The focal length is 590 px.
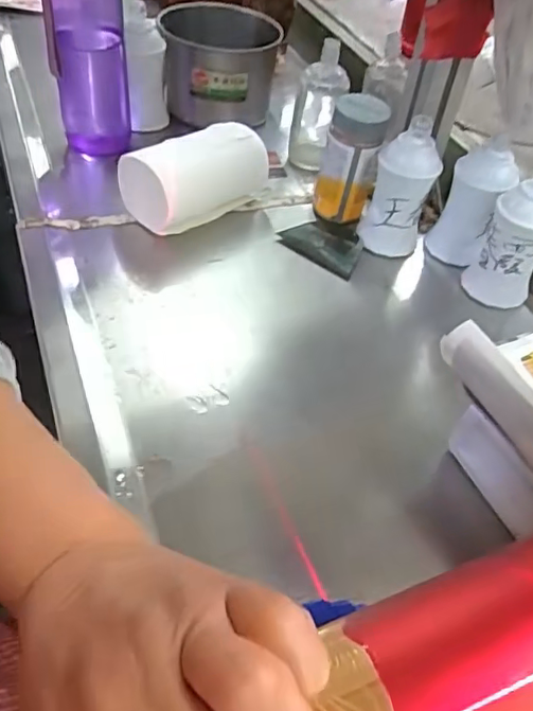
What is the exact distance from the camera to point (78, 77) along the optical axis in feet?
1.977

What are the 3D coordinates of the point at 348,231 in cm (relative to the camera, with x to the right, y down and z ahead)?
(8.0, -12.1, 59.5)

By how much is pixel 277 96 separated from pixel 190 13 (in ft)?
0.515

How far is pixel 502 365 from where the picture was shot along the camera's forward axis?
0.310 meters

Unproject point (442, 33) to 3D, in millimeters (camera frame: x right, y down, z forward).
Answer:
(147, -269, 519)

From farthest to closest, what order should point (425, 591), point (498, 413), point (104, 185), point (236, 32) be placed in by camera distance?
point (236, 32) > point (104, 185) > point (498, 413) > point (425, 591)

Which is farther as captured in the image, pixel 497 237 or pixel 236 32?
pixel 236 32

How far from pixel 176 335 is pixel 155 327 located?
0.075ft

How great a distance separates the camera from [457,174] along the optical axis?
54.1 cm

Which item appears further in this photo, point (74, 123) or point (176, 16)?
point (176, 16)

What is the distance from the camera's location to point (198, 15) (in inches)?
28.44

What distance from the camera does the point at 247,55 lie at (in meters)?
0.650

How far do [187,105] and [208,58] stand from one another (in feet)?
0.198

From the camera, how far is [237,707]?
14.2 cm

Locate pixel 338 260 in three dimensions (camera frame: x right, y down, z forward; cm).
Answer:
(6.7, -8.7, 55.7)

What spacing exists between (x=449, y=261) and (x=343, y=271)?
111 mm

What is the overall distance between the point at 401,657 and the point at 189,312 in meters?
0.443

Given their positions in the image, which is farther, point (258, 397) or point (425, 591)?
point (258, 397)

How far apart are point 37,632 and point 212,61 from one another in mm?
610

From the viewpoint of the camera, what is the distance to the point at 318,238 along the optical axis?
0.571m

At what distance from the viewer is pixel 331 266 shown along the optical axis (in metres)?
0.555

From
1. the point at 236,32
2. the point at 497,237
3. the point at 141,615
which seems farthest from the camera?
the point at 236,32

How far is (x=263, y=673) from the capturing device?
5.73 inches
